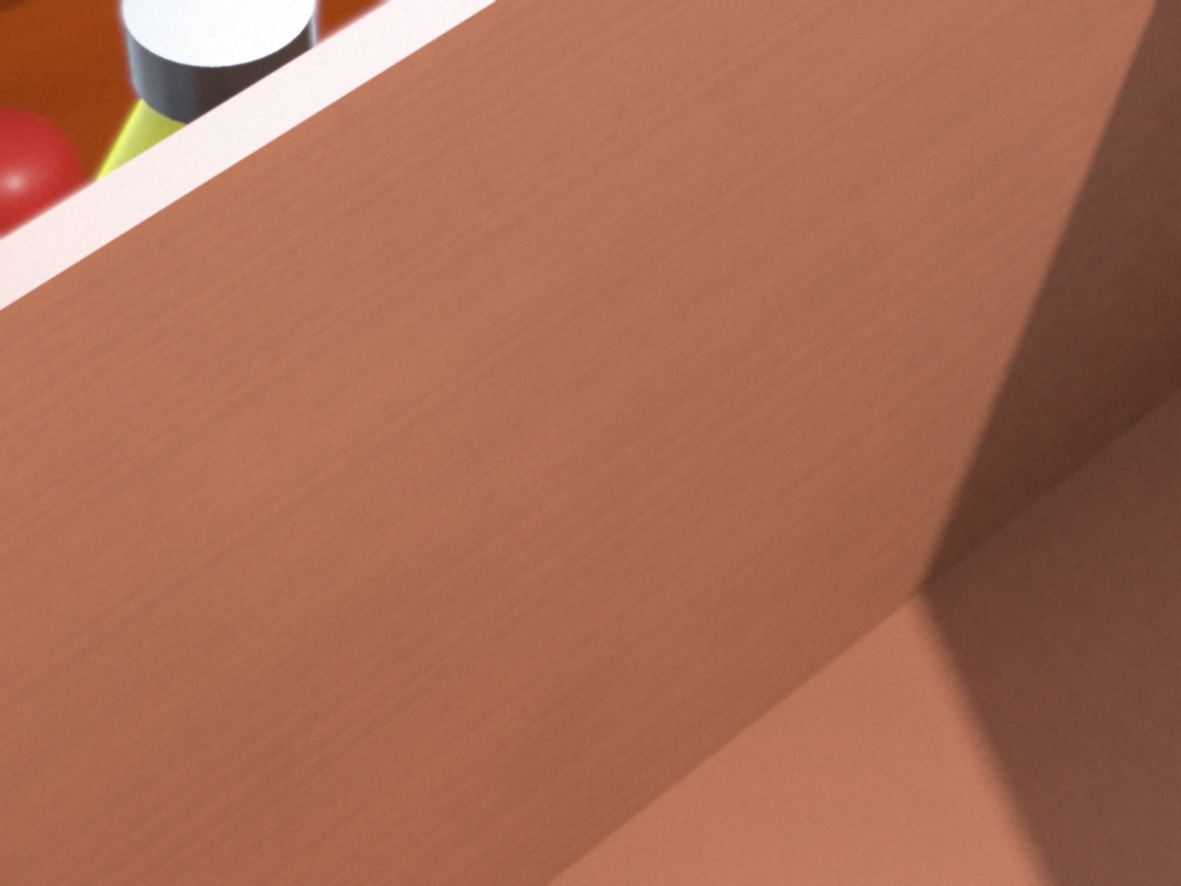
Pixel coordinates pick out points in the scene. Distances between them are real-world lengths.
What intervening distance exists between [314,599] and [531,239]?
0.217 ft

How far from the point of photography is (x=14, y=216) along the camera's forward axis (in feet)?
6.169

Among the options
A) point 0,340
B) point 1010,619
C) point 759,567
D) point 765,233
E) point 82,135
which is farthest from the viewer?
point 82,135

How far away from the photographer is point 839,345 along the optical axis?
2.198 ft

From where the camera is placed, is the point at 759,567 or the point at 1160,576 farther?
the point at 1160,576

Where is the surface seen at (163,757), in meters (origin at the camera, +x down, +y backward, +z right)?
(0.049, -0.585, -0.066)

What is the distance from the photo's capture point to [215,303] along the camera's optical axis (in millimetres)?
531

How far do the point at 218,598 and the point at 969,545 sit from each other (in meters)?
0.225

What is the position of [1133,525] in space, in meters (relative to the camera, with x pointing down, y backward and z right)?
(0.017, -0.762, 0.109)

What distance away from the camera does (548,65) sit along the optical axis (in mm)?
559

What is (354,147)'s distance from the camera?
535 mm

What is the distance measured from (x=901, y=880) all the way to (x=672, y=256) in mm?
149

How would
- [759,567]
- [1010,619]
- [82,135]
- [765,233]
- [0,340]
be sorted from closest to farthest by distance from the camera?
[0,340]
[765,233]
[759,567]
[1010,619]
[82,135]

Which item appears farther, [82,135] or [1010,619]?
[82,135]

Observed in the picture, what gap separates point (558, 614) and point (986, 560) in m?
0.136

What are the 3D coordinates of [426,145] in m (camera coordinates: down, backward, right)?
(-0.043, -0.547, -0.024)

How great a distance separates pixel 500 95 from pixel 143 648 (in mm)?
98

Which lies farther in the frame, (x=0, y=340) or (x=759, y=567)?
(x=759, y=567)

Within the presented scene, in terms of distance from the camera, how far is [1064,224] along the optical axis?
27.88 inches

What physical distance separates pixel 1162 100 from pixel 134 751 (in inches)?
9.73

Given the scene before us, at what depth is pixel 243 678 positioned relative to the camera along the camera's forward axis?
58.9 centimetres

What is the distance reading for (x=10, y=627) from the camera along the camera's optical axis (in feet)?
1.764

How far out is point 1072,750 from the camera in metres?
0.723
